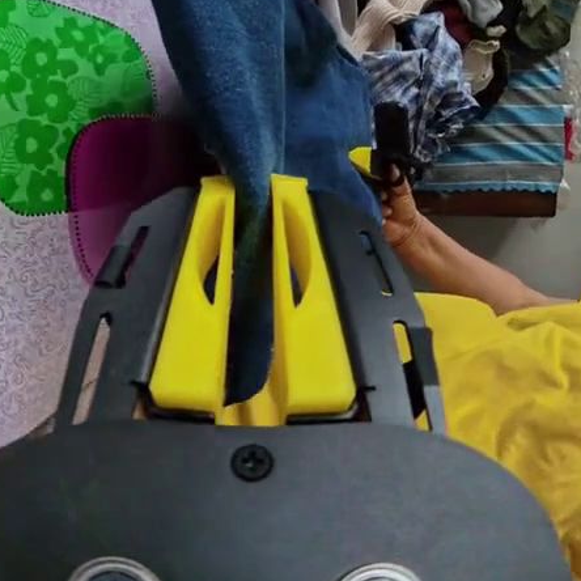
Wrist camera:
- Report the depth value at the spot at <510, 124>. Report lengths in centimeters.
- 107.1 centimeters
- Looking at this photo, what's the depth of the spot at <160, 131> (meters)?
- 0.233 meters
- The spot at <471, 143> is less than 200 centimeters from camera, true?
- yes
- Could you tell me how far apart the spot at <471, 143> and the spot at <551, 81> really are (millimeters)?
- 367 millimeters
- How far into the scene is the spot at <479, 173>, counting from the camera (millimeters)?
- 1183 millimeters
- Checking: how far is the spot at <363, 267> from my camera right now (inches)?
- 3.6 inches
